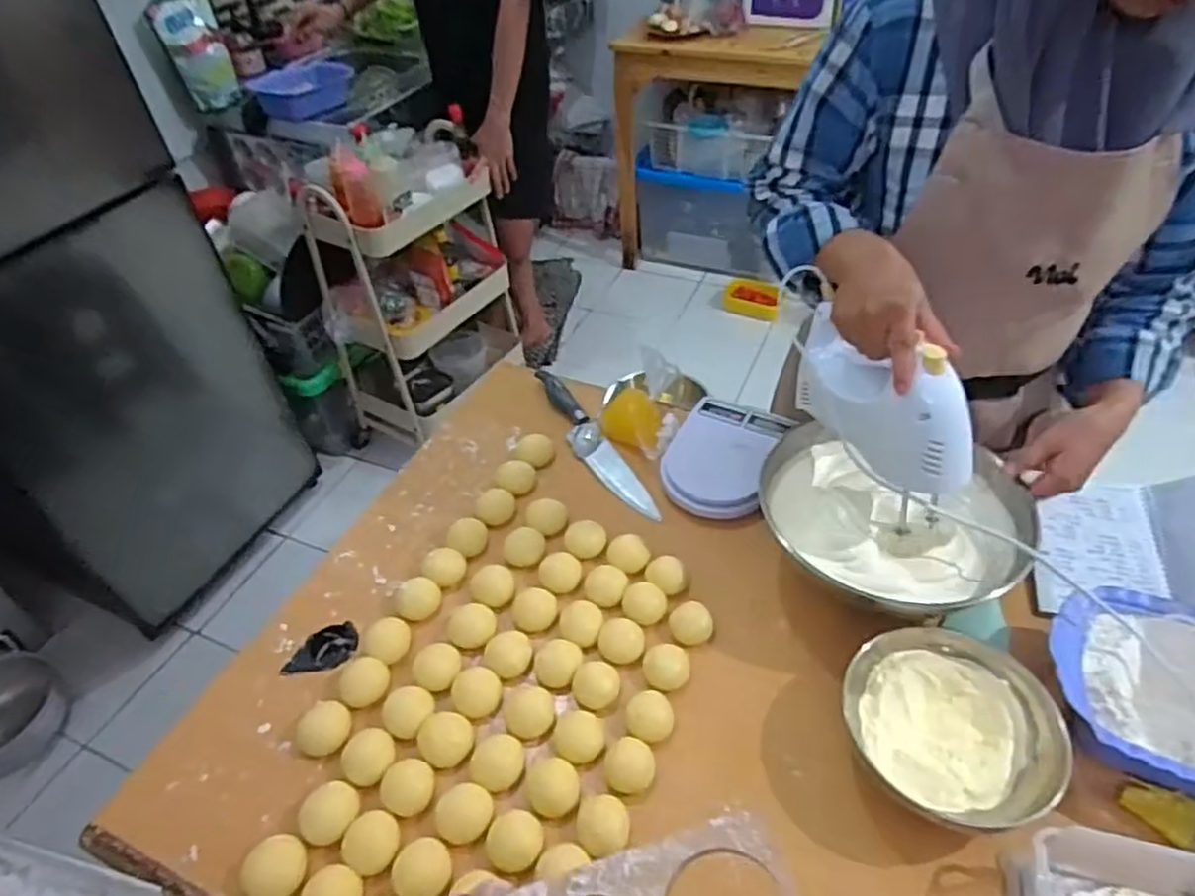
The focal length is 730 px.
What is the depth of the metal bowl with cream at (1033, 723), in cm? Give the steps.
Edge pixels: (845, 727), (1067, 727)
Real size across the line of sight ≈ 18.9 cm
Size in pixels = 1067 - 845 = 222 px
Depth = focal length * real size / size in pixels = 730 * 18.9 / 222 = 62.1 cm
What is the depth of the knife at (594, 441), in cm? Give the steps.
Edge pixels: (535, 370), (653, 520)
Real size across the line of sight ≈ 24.8 cm
Size in pixels = sqrt((653 - 535)^2 + (520 - 370)^2) = 191 px
Depth = focal length * real size / size in pixels = 730 * 24.8 / 191 = 94.8 cm
